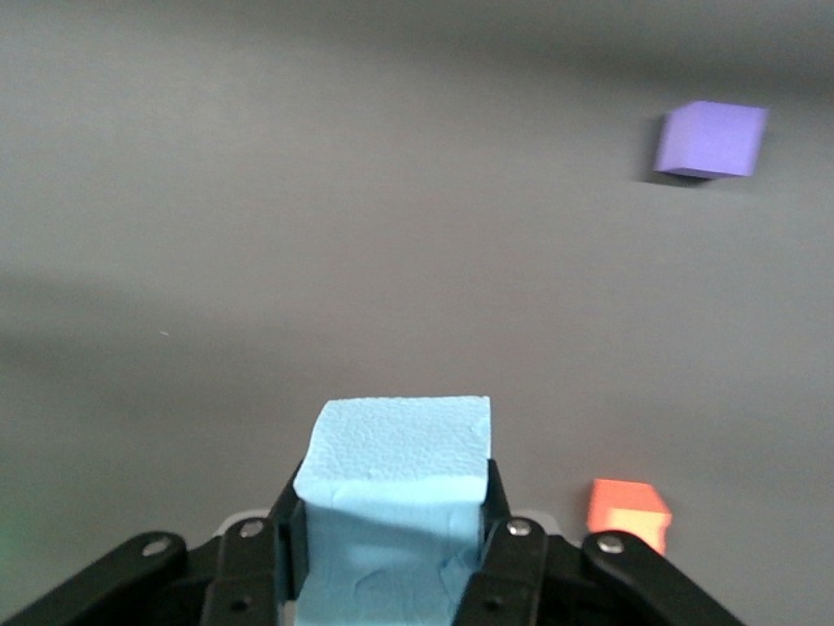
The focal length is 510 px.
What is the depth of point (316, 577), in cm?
13.4
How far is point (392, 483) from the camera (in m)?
0.131
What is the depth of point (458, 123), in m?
0.530
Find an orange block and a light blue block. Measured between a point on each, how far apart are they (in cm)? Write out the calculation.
Orange block: at (623, 505), depth ≈ 55.1 cm
Light blue block: at (392, 475), depth ≈ 13.3 cm
Gap across the image ≈ 28.4 cm
Depth gap = 55.1 − 13.3 = 41.8 cm
Straight-line distance = √(gap across the image² + depth gap²) = √(28.4² + 41.8²) = 50.5 cm
